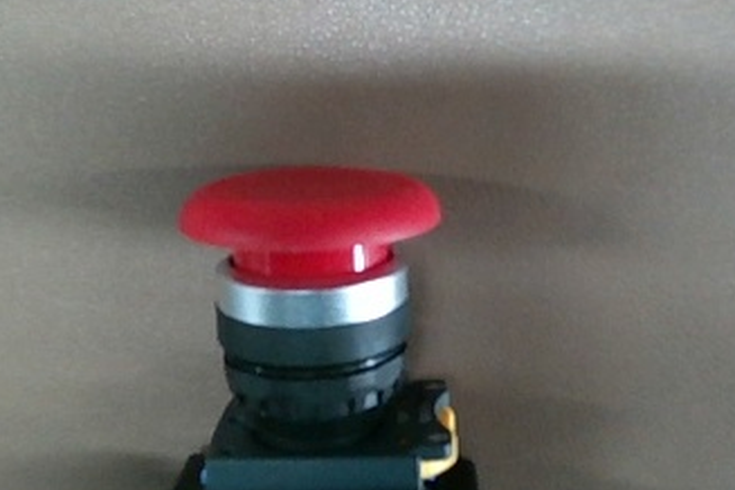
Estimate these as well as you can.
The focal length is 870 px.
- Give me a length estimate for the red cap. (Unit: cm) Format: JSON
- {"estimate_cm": 3.7}
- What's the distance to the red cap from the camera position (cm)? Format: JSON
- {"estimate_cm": 12.4}
